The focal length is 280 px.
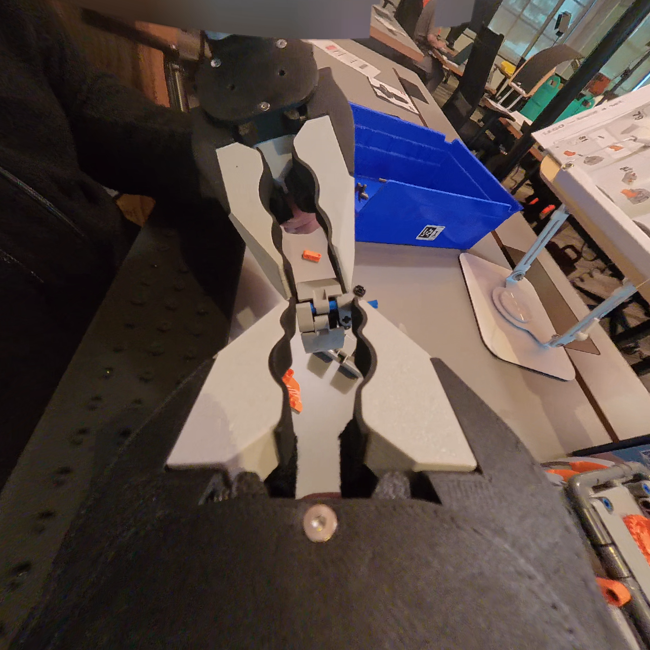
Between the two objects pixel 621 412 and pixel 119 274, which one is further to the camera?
pixel 621 412

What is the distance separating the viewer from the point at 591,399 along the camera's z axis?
0.410 metres

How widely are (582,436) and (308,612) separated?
468 mm

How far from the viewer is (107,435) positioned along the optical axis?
174 millimetres

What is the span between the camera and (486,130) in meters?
2.218

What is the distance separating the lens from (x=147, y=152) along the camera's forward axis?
27.8 cm

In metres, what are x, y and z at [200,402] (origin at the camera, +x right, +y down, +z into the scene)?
(-0.034, 0.021, 0.076)

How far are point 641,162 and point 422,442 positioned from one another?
49.8 centimetres

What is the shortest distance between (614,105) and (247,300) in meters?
0.588

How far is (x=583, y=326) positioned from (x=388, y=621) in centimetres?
47.7

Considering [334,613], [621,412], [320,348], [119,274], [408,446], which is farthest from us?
[621,412]

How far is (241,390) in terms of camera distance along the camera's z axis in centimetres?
8.0

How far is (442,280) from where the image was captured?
0.449 metres

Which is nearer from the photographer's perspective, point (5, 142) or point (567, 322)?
point (5, 142)

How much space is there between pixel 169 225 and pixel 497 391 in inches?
16.52

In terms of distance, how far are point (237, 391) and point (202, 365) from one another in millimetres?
18

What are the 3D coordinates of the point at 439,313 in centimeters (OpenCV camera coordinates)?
(16.0, -1.6, 39.9)

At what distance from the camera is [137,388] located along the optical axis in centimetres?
19.4

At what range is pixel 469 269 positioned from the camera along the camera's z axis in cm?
49.1

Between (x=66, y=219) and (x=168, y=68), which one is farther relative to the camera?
(x=168, y=68)

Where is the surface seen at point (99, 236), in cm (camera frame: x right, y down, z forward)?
(-17.2, -6.7, 21.5)

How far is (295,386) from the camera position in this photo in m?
0.255

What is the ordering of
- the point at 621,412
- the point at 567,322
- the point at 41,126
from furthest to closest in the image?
the point at 567,322 > the point at 621,412 > the point at 41,126
